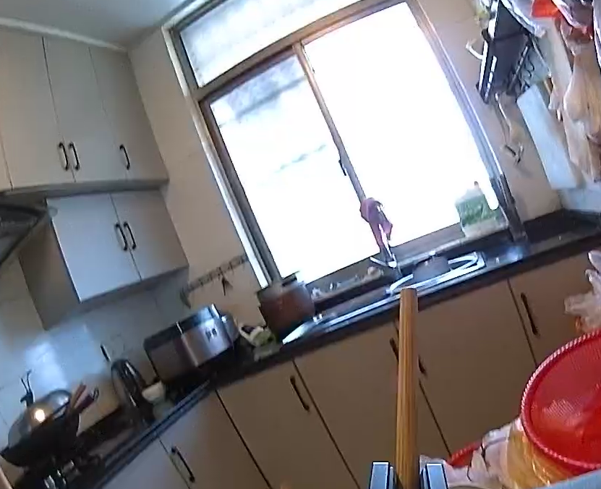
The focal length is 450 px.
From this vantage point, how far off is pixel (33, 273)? About 1.558 m
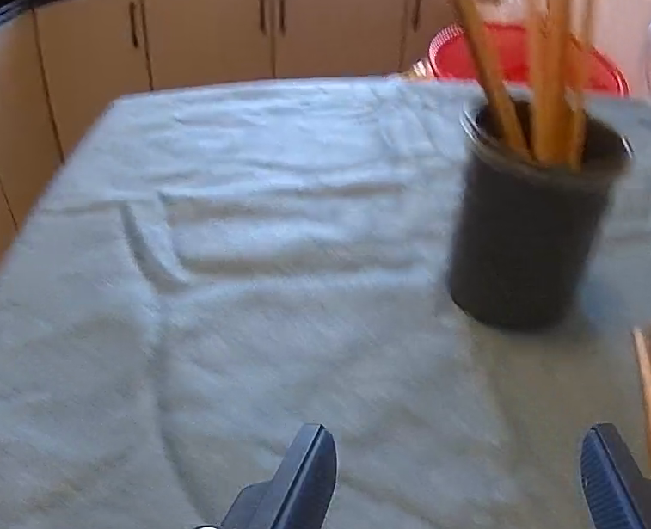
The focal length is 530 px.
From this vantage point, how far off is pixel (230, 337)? About 0.264 m
